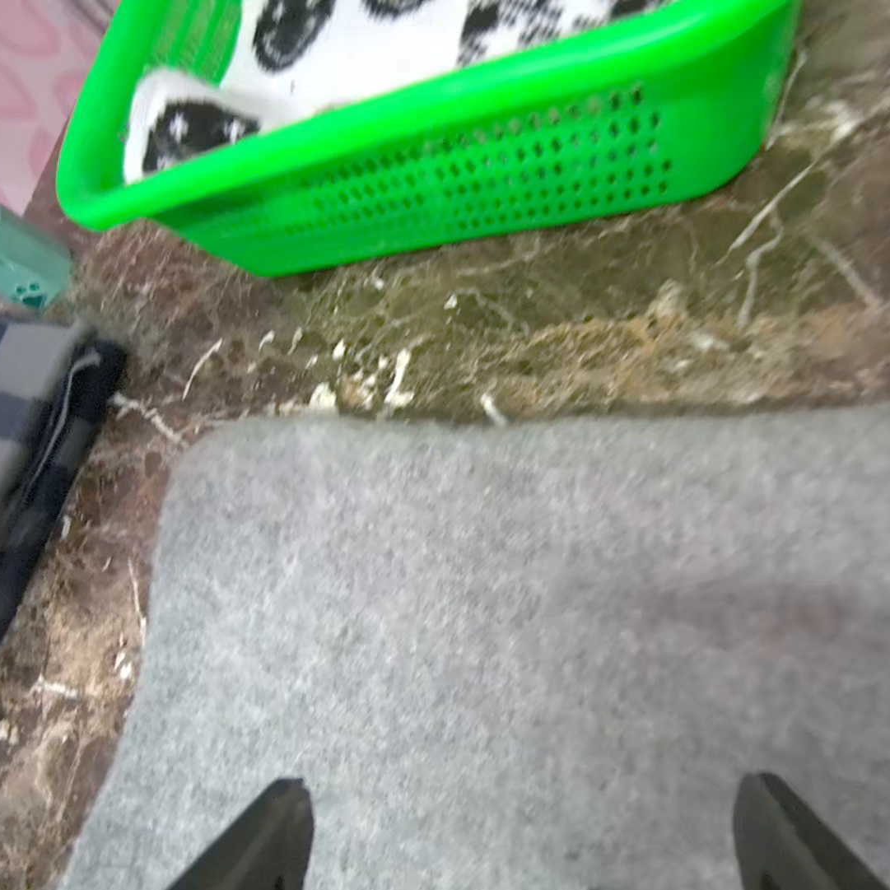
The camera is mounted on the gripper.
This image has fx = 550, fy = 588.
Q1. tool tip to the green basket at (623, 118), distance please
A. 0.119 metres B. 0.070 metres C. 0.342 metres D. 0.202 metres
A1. D. 0.202 metres

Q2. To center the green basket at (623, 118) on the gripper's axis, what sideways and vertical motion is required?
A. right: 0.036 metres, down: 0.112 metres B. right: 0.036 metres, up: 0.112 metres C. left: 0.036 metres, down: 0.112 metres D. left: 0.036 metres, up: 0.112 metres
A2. B. right: 0.036 metres, up: 0.112 metres

